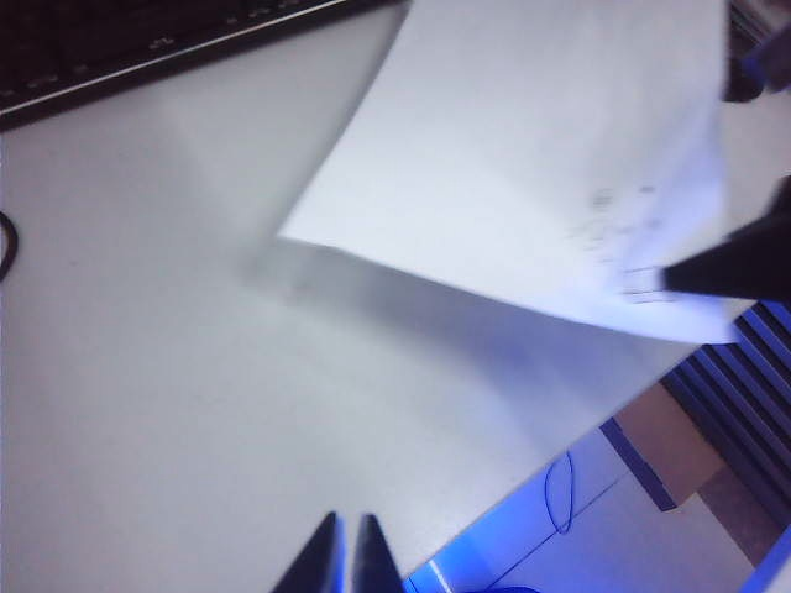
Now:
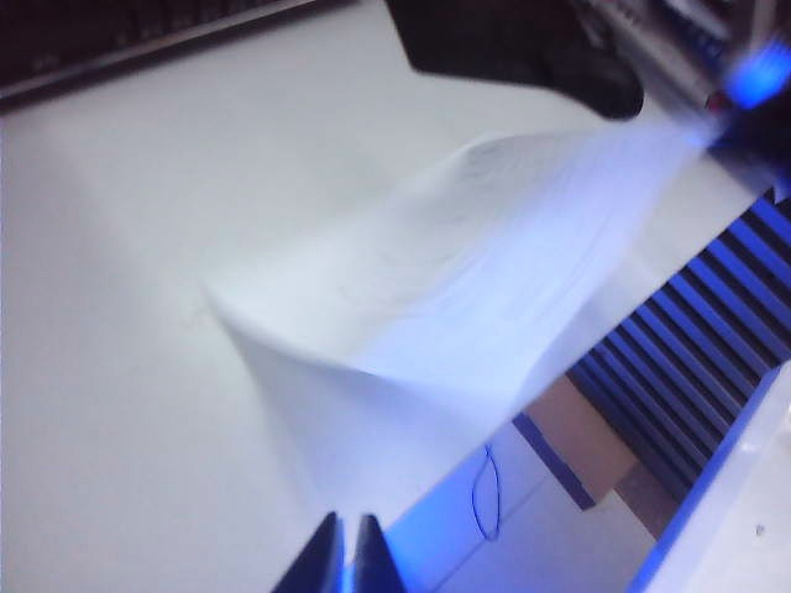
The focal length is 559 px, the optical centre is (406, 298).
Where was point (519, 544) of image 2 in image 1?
[592, 539]
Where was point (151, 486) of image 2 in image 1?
[256, 455]
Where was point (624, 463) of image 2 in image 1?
[710, 467]
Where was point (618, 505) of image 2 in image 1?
[700, 508]
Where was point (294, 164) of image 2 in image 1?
[396, 144]
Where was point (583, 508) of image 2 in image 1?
[663, 509]
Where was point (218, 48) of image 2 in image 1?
[324, 25]
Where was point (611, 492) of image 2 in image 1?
[693, 494]
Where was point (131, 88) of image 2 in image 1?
[242, 65]
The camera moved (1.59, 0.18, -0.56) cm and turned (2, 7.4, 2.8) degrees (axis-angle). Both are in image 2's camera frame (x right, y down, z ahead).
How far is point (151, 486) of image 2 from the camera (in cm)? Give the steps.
Match in image 1: (256, 455)
Lens distortion: small
Corrected for the turn = (256, 455) rotated by (-2, -7.4, -2.8) degrees = (182, 493)
Disparity in x = 182 - 151 = 31 px
Pixels from centre = 182 - 406 = -224 px
Depth = (focal length · move right - pixels from centre · move ahead) / disparity = (559 · 1.59 - (-224) · (-0.56)) / 31 = (888.81 - 125.44) / 31 = 763.37 / 31 = 24.6 cm
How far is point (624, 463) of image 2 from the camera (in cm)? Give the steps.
Match in image 1: (710, 467)
Lens distortion: small
Corrected for the turn = (710, 467) rotated by (-2, -7.4, -2.8) degrees = (632, 465)
Disparity in x = 632 - 624 = 8 px, too small to triangulate
Depth ≈ 129.0 cm
